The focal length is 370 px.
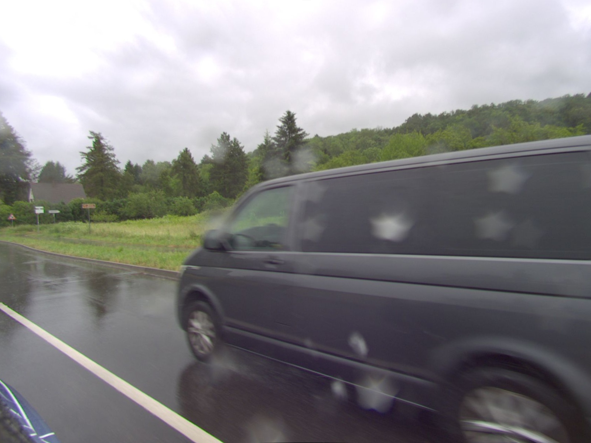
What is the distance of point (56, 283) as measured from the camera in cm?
895

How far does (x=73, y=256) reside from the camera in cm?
1641

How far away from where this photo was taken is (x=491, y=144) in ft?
212

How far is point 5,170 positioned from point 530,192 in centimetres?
9063

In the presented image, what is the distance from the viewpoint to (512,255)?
1917 millimetres

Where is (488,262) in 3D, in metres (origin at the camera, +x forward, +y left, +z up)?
(1.97, -1.05, -0.22)

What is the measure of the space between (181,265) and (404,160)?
175ft

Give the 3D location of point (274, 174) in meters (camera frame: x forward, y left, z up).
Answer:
(61.72, 3.46, 7.73)

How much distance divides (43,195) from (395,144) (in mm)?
65311

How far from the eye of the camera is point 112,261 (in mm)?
13458

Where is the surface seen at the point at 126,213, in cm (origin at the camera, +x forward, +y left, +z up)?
(6799, 3059, 140)

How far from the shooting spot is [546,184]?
42.9 m

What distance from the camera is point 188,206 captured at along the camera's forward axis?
76.5 m

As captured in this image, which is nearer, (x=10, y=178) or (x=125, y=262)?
(x=125, y=262)

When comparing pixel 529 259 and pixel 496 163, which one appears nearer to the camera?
pixel 529 259

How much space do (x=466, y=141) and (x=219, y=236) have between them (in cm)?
4702

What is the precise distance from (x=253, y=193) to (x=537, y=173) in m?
46.7

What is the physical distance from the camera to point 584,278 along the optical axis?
1707mm

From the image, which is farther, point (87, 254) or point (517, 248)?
point (87, 254)

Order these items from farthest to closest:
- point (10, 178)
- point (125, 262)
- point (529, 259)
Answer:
point (10, 178) > point (125, 262) > point (529, 259)

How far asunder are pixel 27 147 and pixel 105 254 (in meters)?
83.1

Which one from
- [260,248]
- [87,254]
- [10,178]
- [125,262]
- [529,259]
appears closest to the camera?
[529,259]

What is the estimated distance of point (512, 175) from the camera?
5541cm
